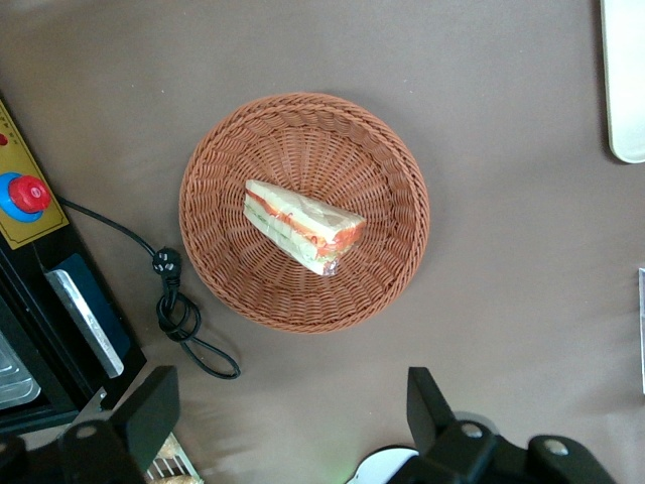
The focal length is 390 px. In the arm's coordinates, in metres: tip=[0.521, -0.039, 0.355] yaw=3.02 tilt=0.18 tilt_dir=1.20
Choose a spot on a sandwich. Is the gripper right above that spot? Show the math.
Sandwich: at (302, 224)
Going straight down, the gripper lands at: (323, 214)
Gap right in the image ≈ -0.020 m
Gap up in the image ≈ -0.009 m
Image right, in the arm's axes = (cos(yaw), sin(yaw)) = (cos(3.02), sin(3.02)) = (-0.993, 0.121)
Image up, in the arm's axes = (-sin(yaw), cos(yaw)) = (-0.121, -0.993)
Move = gap right · image right + gap up · image up = -0.020 · (-0.993, 0.121) + (-0.009) · (-0.121, -0.993) = (0.021, 0.007) m
New position = tip + move = (0.521, -0.039) + (0.021, 0.007) = (0.542, -0.032) m
Distance to move = √(0.021² + 0.007²) = 0.022 m
Lined up (within 0.02 m)? 0.022 ≥ 0.02, so no
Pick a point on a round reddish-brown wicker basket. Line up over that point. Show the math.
Round reddish-brown wicker basket: at (217, 182)
Going straight down, the gripper lands at: (323, 214)
Gap right in the image ≈ -0.132 m
Gap up in the image ≈ 0.021 m
Image right, in the arm's axes = (cos(yaw), sin(yaw)) = (cos(3.02), sin(3.02)) = (-0.993, 0.121)
Image up, in the arm's axes = (-sin(yaw), cos(yaw)) = (-0.121, -0.993)
Move = gap right · image right + gap up · image up = -0.132 · (-0.993, 0.121) + 0.021 · (-0.121, -0.993) = (0.129, -0.037) m
New position = tip + move = (0.521, -0.039) + (0.129, -0.037) = (0.650, -0.076) m
Distance to move = √(0.129² + (-0.037)²) = 0.134 m
Already lined up (within 0.02 m)? 0.134 ≥ 0.02, so no
